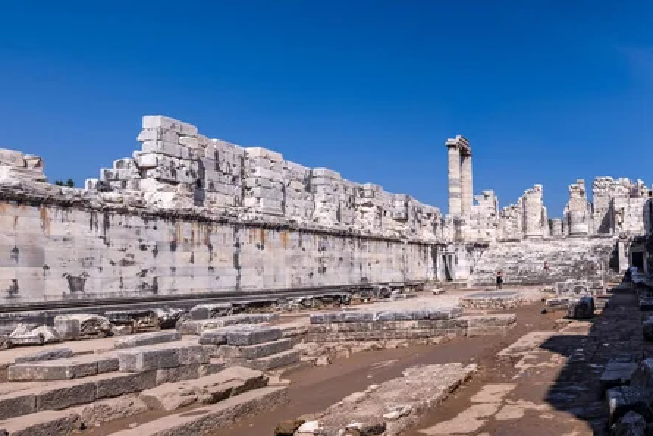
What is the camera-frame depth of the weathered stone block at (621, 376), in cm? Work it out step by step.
Opposite edges: (600, 374), (633, 374)
Real size across the line of sight ≈ 32.0 cm
Apparent size = 633 - 600 = 33 px
Focal length ≈ 650 px
Distance = focal length × real size / apparent size = 650 × 32.0 / 33 = 630.3 cm
